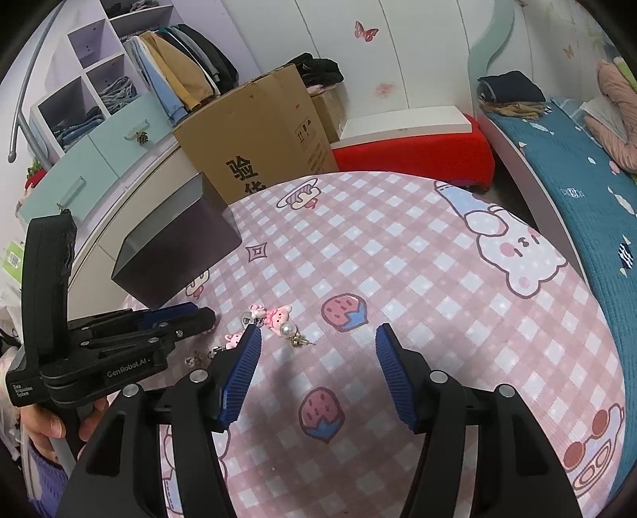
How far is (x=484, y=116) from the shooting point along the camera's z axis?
0.82m

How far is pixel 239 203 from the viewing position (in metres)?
0.31

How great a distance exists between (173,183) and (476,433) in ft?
3.38

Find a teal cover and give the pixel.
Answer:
(577,167)

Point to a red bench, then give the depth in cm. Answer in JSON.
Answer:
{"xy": [414, 154], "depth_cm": 97.5}

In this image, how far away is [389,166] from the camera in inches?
41.83

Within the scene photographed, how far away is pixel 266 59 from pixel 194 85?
0.48m

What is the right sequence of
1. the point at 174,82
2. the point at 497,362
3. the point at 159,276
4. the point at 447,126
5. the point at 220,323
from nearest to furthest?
the point at 497,362 → the point at 220,323 → the point at 159,276 → the point at 174,82 → the point at 447,126

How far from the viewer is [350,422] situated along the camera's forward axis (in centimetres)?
11.3

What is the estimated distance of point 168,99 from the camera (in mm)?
706

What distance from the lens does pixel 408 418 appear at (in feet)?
0.22

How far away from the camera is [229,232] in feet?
0.77

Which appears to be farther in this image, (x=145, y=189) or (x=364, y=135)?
(x=364, y=135)

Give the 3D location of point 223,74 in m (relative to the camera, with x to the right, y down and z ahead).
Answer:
(-0.497, -0.995, 0.908)

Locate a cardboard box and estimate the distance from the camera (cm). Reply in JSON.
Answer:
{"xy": [259, 136], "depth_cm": 69.6}

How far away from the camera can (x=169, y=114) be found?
2.468ft

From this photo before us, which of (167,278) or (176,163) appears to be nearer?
(167,278)

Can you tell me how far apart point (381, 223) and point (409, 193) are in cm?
4.4

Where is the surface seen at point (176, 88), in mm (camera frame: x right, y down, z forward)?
(-600, -749, 698)

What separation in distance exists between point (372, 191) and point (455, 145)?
97.6cm
